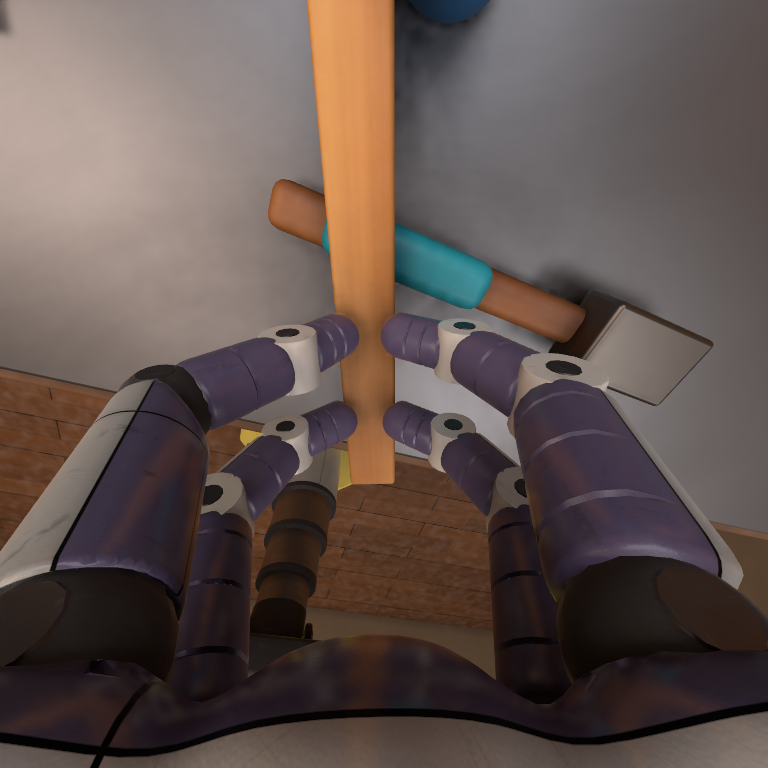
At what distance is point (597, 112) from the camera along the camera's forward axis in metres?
0.19

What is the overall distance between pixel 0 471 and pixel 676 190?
2079 mm

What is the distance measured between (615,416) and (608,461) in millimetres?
24

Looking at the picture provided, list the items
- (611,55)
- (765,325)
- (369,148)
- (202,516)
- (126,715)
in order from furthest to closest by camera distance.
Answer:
(765,325) → (611,55) → (369,148) → (202,516) → (126,715)

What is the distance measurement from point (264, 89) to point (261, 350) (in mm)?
162

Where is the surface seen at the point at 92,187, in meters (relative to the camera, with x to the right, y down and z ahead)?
(-0.183, -0.123, 0.203)

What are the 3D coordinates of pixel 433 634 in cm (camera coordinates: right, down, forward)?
(28.8, 145.7, 188.3)

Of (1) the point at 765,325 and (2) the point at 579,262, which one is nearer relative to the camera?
(2) the point at 579,262

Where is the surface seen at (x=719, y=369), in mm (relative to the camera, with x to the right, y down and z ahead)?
(289, -12, 279)

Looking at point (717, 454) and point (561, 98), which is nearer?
point (561, 98)

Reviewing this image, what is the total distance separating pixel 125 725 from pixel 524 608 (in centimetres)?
10.2

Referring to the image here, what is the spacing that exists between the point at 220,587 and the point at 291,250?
0.20 m

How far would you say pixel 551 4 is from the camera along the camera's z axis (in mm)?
170

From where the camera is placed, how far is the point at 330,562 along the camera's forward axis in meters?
1.63

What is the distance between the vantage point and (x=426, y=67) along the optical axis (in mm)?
180

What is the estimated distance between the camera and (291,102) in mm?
186

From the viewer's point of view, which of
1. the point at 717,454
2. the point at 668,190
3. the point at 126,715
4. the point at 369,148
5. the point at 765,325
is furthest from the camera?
the point at 717,454

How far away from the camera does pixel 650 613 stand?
4.6 cm

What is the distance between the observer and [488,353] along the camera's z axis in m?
0.13

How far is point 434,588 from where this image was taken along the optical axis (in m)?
1.76

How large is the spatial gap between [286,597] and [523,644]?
684mm

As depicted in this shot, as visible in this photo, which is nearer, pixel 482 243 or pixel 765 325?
pixel 482 243

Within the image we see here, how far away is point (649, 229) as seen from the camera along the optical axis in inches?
8.81
